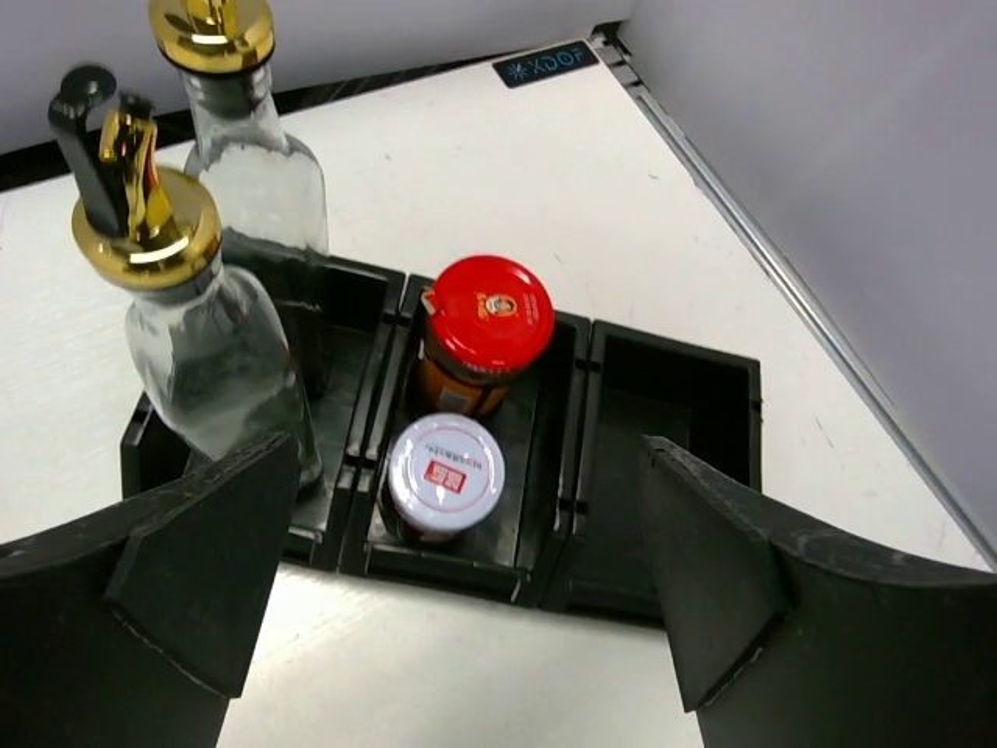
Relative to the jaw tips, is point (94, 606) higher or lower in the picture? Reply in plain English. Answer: Point (94, 606) is lower in the picture.
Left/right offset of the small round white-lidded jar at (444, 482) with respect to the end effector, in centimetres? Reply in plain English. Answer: Centering the tool tip on the small round white-lidded jar at (444, 482) calls for a sideways translation of 1.7 centimetres left.
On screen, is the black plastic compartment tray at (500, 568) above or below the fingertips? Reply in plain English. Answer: In the photo, the black plastic compartment tray at (500, 568) is below the fingertips.
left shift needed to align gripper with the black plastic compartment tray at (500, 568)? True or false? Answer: false
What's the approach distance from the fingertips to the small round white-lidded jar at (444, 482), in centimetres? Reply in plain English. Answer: Looking down the gripper's axis, the fingertips are behind the small round white-lidded jar at (444, 482) by 7.8 centimetres.
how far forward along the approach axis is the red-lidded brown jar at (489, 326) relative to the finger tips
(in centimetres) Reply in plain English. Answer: The remaining forward travel before the fingers are even with the red-lidded brown jar at (489, 326) is 13.5 centimetres.
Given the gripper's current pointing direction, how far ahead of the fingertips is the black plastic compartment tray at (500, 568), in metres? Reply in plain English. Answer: The forward offset of the black plastic compartment tray at (500, 568) from the gripper's fingertips along the gripper's axis is 0.060 metres.
